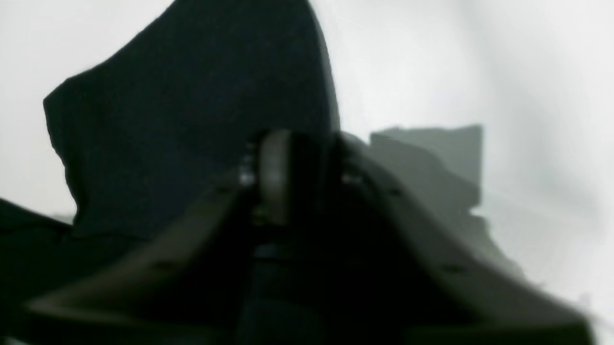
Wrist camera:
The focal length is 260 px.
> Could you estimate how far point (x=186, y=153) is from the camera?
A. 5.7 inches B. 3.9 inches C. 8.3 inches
A
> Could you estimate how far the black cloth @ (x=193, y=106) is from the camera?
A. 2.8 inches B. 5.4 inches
B
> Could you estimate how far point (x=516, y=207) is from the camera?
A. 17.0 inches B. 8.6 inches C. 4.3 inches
C
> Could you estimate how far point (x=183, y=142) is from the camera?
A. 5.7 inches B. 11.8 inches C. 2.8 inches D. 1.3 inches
A
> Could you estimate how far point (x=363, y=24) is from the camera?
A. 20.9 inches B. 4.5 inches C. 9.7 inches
B
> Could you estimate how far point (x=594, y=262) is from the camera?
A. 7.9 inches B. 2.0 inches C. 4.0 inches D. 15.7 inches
C
